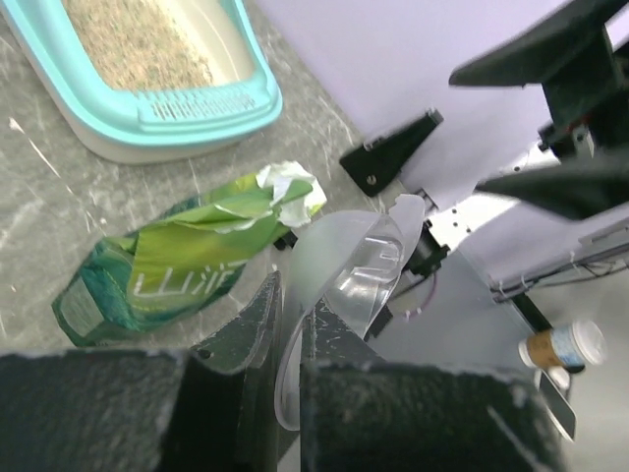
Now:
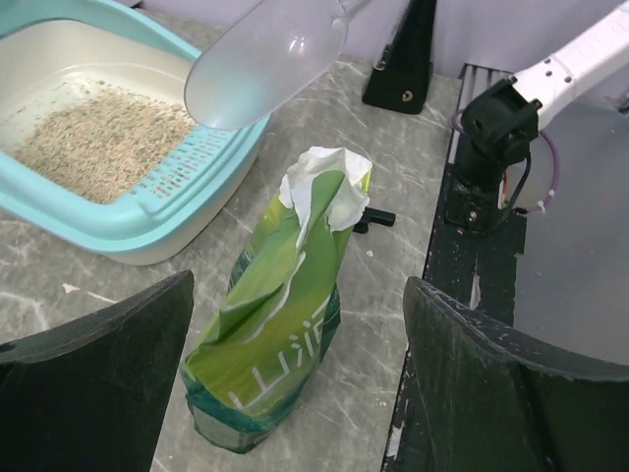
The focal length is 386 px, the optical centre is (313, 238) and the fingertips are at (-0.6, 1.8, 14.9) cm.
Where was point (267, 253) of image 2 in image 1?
[239, 200]
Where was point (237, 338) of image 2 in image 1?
[182, 238]
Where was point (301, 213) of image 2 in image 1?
[277, 191]
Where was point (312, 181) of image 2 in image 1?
[291, 179]
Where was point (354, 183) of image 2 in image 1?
[306, 205]
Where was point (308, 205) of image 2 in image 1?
[284, 189]
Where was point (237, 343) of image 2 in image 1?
[179, 239]
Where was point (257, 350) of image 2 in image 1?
[183, 257]
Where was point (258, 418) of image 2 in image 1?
[137, 312]
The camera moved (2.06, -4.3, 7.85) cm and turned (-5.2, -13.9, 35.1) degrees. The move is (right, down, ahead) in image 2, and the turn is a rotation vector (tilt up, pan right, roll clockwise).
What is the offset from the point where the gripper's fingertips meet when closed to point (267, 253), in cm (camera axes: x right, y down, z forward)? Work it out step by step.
Match in image 1: (239, 200)
Lens distortion: small
With the camera's turn undone = (239, 200) rotated by (5.2, 13.9, -35.1) degrees = (309, 189)
Disparity in y = 189 - 253 = -64 px
Pixels from centre = 189 - 238 = -49 px
Depth = (focal length × move down - pixels from centre × move ahead) / disparity = (386 × (-4.3) - (-49) × 7.85) / (-64) = (-1659.8 - (-384.65)) / (-64) = -1275.15 / (-64) = 19.9 cm
Right of the camera = (x - centre x) × depth / focal length = (267 - 313) × 19.9 / 386 = -2.4 cm
Down from the camera = (y - centre y) × depth / focal length = (253 - 238) × 19.9 / 386 = 0.8 cm
From the fingertips = (right, down, depth) - fingertips = (-2.4, 0.8, 19.9) - (-0.6, 1.8, 14.9) = (-1.8, -1.0, 5.0) cm
Is that point where the fingertips would close? no
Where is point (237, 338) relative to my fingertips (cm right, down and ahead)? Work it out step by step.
Match in image 1: (182, 238)
Lens distortion: small
With the camera's turn undone = (182, 238) rotated by (5.2, 13.9, -35.1) degrees = (287, 250)
Disparity in y = 250 - 338 = -88 px
Pixels from centre = 250 - 238 = 12 px
Depth = (focal length × move down - pixels from centre × move ahead) / disparity = (386 × (-4.3) - 12 × 7.85) / (-88) = (-1659.8 - 94.2) / (-88) = -1754 / (-88) = 19.9 cm
Right of the camera = (x - centre x) × depth / focal length = (237 - 313) × 19.9 / 386 = -3.9 cm
Down from the camera = (y - centre y) × depth / focal length = (338 - 238) × 19.9 / 386 = 5.2 cm
From the fingertips = (right, down, depth) - fingertips = (-3.9, 5.2, 19.9) - (-0.6, 1.8, 14.9) = (-3.3, 3.4, 5.0) cm
Is that point where the fingertips would close? no
